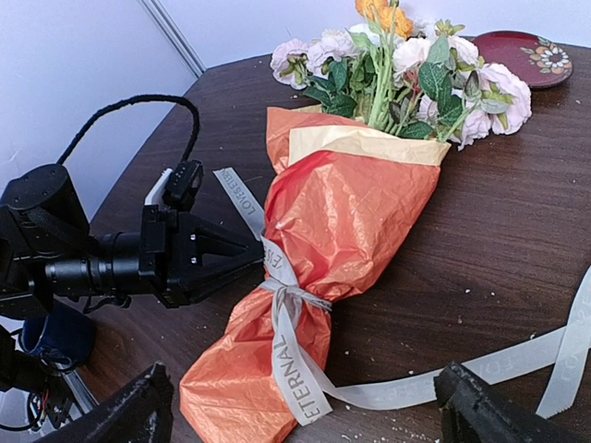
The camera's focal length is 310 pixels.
[request] Distance, point x=369, y=431 to point x=189, y=68?
Options: 16.8 inches | 34.0 inches
[reply] 34.0 inches
[request] How far back from the lens is point x=328, y=292?
Options: 9.0 inches | 6.2 inches | 13.2 inches | 19.3 inches
[reply] 9.0 inches
[request] What's the depth to point x=369, y=431?
Options: 3.7 inches | 15.6 inches | 32.1 inches | 7.6 inches
[reply] 7.6 inches
[request] how much behind point x=404, y=305 is point x=189, y=68
Options: 6.5 inches | 11.4 inches | 19.9 inches
[reply] 19.9 inches
[request] which of point x=510, y=394 and point x=229, y=87 does the camera see from farther away
Options: point x=229, y=87 | point x=510, y=394
[reply] point x=229, y=87
[request] Tell me how far into the scene point x=443, y=264 sits, measured from the camera.
Options: 9.5 inches | 16.1 inches
[reply] 9.5 inches
